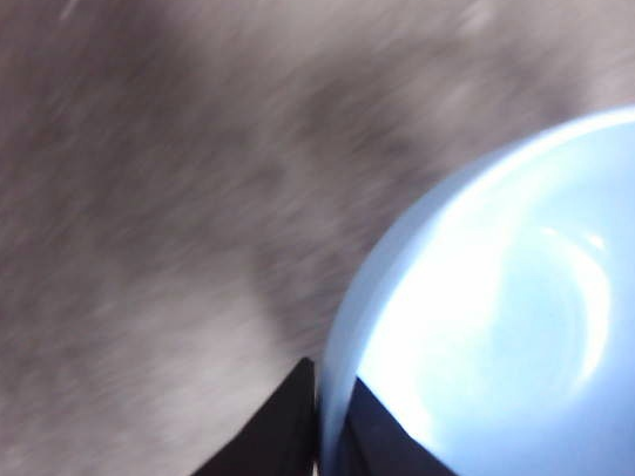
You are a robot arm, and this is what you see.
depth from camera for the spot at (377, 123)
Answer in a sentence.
I'd estimate 167 mm.
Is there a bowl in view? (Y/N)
Y
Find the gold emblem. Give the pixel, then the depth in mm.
I can't answer that: there isn't a gold emblem in the photo.
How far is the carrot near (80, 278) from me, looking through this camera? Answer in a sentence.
I don't see the carrot anywhere in the frame.
